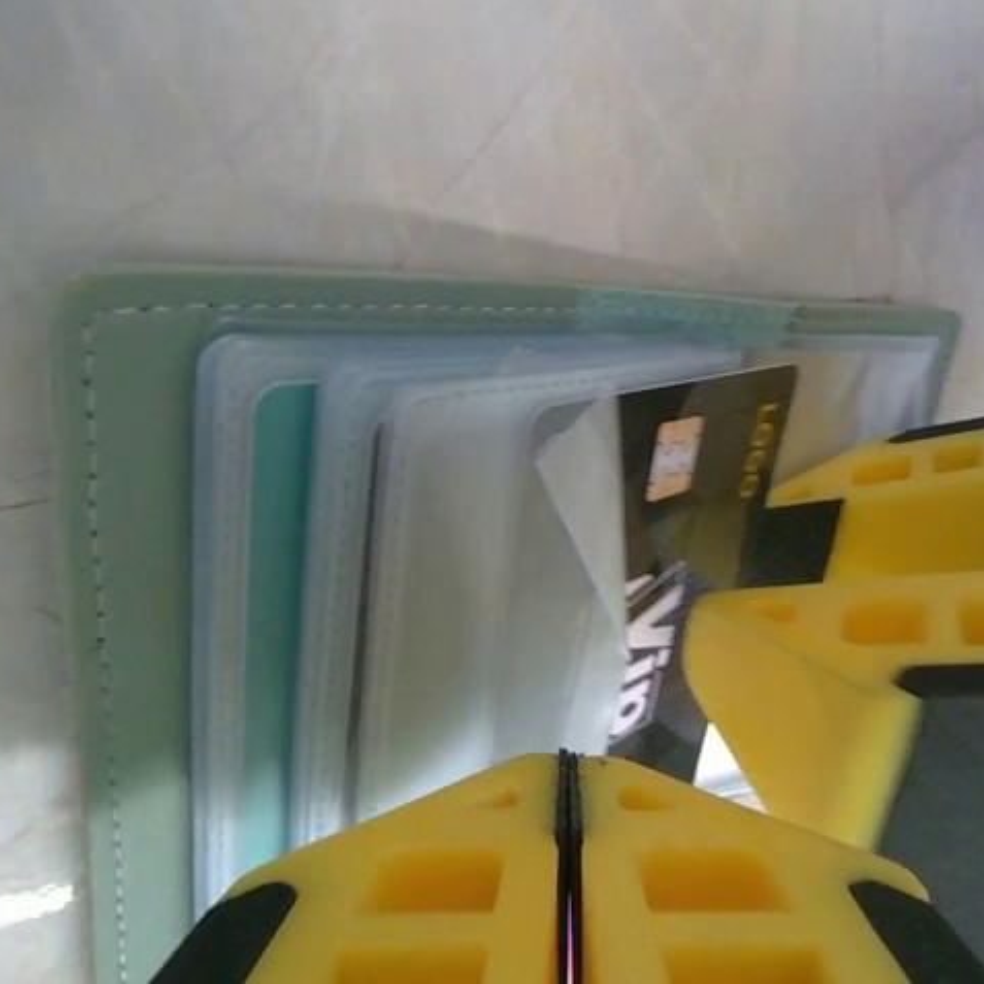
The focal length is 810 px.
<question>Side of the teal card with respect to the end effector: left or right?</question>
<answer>left</answer>
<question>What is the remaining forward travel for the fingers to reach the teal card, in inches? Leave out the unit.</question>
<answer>0.4</answer>
